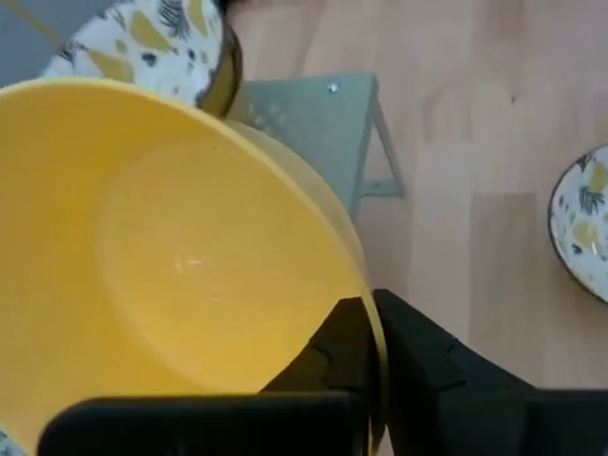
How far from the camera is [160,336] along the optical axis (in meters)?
0.14

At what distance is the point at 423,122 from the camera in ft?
1.21

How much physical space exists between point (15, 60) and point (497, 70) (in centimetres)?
258.0

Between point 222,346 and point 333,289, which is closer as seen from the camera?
point 333,289

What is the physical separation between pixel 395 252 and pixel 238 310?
218 mm

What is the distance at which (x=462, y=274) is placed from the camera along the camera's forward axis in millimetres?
306

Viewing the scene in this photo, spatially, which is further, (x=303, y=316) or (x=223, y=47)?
(x=223, y=47)

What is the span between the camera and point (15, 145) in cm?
10.5

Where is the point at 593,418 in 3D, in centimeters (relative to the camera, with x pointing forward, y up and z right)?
(3.4, -1.7, 2.5)

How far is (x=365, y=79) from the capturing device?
23.7 cm

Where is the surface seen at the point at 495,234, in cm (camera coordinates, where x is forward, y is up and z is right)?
(30.8, -0.5, 14.8)

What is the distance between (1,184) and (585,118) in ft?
1.24

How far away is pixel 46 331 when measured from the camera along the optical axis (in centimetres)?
13.3

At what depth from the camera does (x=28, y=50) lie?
86.54 inches

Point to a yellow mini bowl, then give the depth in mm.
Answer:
(134,241), 137 mm

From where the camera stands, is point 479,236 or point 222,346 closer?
point 222,346

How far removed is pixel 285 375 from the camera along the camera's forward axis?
6.4 cm

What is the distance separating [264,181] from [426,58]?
0.34 metres
